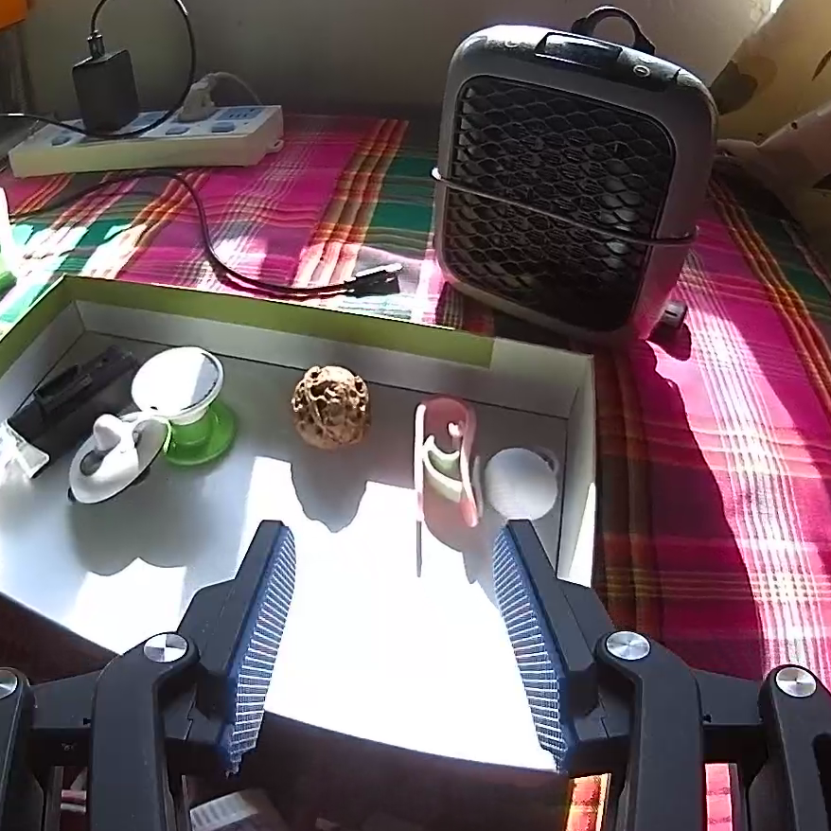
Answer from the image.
Would you be wrong to say the black lamp is in neither the centre nor the right of the picture? Format: JSON
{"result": "no"}
On a centred gripper, which side is a bumper pad against the white knobbed lid least needed, right or left? Format: JSON
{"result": "right"}
Say someone nudges the white knobbed lid straight away from the middle of the picture. Would it slide right or left? Format: JSON
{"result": "left"}
If we keep only the pixel columns to the left of the walnut's center, is the white ball's center kept? Format: JSON
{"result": "no"}
Is a leftward move in the image the correct choice for getting from the white ball to the walnut? Format: JSON
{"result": "yes"}
Which half of the frame is the better place to drop a tool that must not touch the black lamp, right or left? Format: JSON
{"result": "right"}
